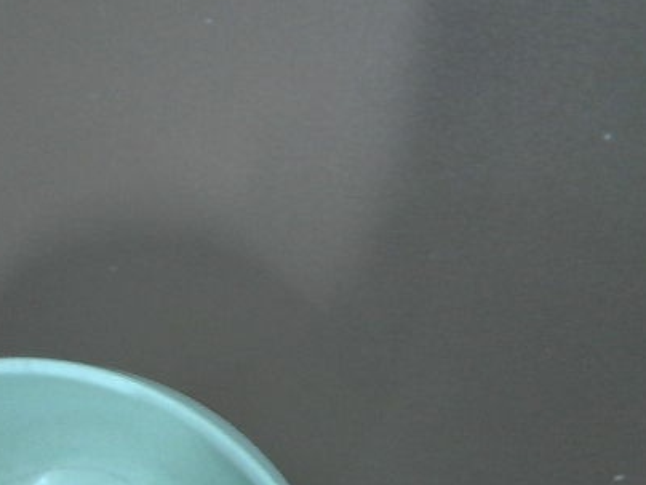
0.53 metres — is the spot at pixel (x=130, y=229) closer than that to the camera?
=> yes
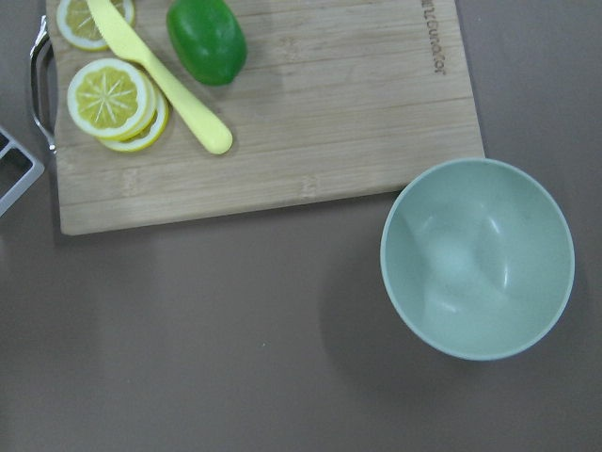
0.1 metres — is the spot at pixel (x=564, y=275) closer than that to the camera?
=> no
